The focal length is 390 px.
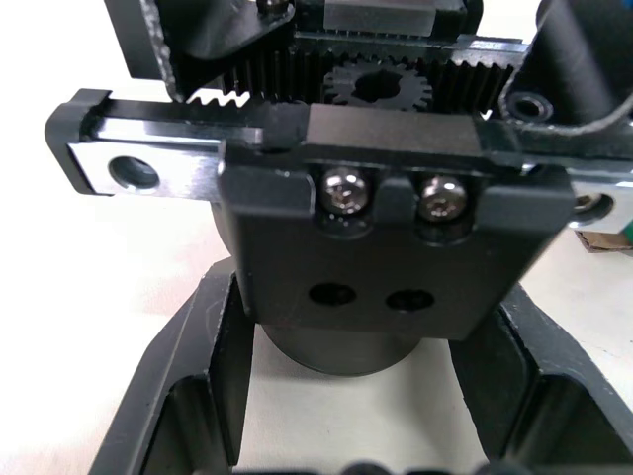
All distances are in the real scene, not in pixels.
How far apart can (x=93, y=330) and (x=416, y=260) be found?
0.281 ft

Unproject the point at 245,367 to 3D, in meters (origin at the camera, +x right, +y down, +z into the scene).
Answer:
(-0.013, 0.025, 0.075)

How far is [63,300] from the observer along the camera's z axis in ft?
0.337

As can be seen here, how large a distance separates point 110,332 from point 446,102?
0.093 metres

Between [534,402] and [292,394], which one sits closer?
[534,402]

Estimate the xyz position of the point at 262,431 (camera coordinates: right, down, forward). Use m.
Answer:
(-0.012, 0.044, 0.087)

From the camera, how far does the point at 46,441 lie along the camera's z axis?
3.27 inches

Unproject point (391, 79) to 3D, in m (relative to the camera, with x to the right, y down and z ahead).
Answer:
(0.012, -0.025, 0.062)

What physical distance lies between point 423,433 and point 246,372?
0.140 feet

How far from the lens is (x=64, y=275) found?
4.22 inches

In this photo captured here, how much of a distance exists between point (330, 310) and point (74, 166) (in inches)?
1.74

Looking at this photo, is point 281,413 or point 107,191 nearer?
point 107,191

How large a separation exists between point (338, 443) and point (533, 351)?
0.047 meters

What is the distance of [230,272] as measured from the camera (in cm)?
7.5

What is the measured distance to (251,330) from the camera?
0.257 feet

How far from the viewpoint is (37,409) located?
3.42 inches

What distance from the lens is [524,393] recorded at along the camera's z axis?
0.198 feet

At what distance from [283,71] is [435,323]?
49 mm

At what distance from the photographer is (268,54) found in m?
0.065

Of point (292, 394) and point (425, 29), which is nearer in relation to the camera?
point (425, 29)

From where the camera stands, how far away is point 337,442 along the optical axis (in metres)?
0.086
